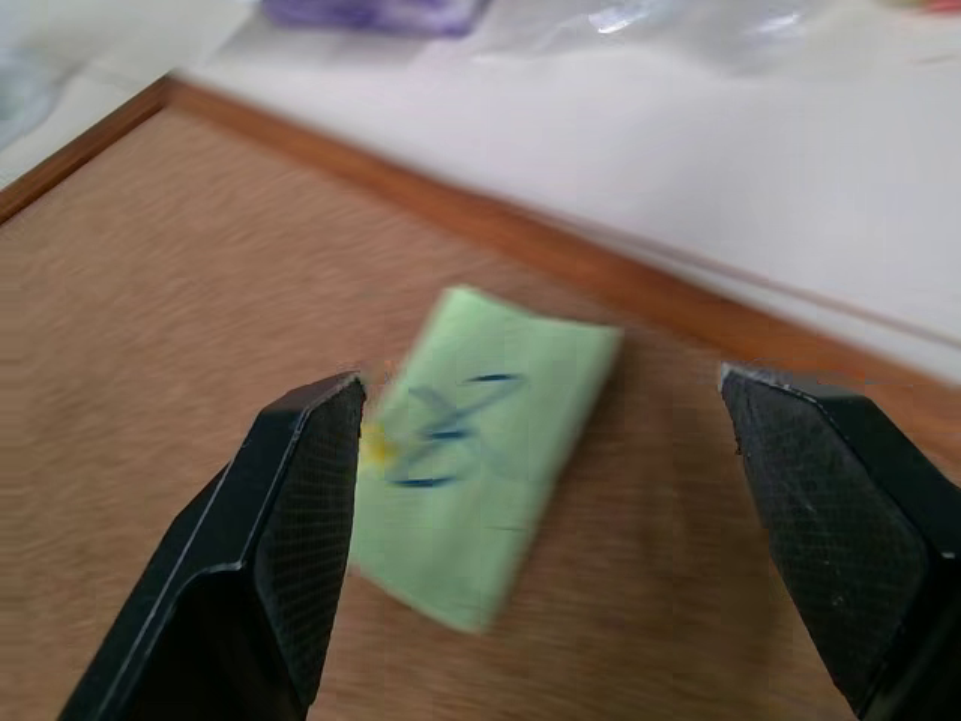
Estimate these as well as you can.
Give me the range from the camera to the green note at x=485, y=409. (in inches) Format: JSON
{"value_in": 5.8}

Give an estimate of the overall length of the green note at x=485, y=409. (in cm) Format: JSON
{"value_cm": 7.8}

